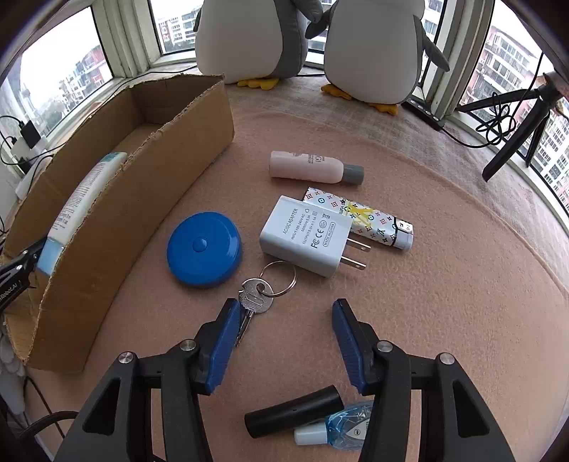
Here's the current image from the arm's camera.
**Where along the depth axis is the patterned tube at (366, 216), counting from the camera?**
14cm or so.

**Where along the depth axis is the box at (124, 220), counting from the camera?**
11cm or so.

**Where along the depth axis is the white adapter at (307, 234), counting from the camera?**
12cm or so.

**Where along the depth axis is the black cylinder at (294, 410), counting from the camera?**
9cm or so.

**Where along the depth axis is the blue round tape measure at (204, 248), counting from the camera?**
13cm or so.

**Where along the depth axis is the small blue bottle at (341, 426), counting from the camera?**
8cm or so.

